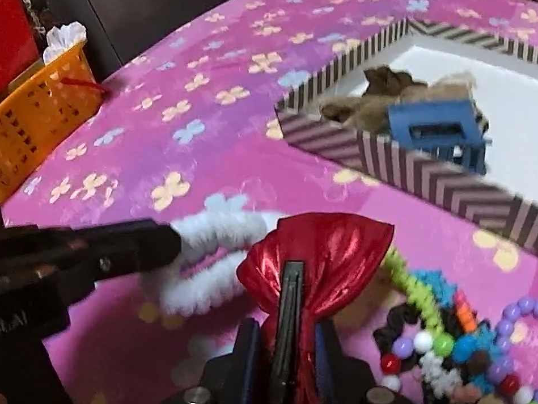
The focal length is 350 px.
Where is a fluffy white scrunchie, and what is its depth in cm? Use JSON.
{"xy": [207, 232], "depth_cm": 15.8}
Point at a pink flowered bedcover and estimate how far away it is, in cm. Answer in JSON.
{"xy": [188, 137], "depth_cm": 33.0}
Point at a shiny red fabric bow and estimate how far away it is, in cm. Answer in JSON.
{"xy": [342, 249], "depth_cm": 12.8}
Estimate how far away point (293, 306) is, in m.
0.117
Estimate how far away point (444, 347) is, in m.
0.127
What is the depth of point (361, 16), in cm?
45.2
